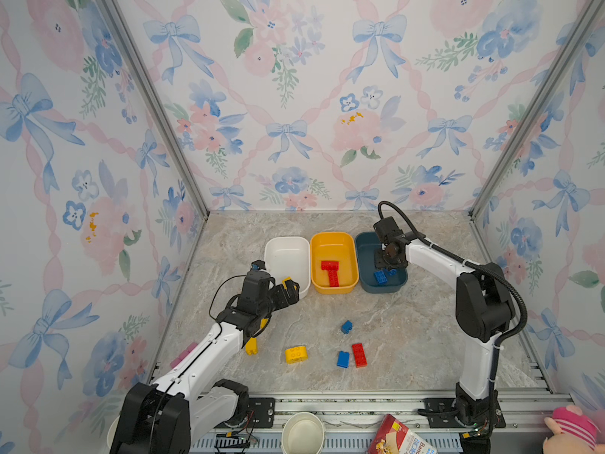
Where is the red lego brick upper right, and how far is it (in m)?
(326, 265), 1.022 m
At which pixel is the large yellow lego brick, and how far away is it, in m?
(298, 354), 0.821 m
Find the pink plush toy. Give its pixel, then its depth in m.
(572, 426), 0.683 m
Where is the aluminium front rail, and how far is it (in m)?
(346, 417), 0.756 m
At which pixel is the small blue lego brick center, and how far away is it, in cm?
(348, 325), 89.0 cm
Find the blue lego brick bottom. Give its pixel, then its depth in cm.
(343, 361), 83.6 cm
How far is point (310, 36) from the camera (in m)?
0.78
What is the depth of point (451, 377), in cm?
81.9
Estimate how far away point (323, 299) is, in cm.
97.5
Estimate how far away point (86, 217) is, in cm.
62.9
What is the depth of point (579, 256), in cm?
76.0
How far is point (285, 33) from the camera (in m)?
0.77
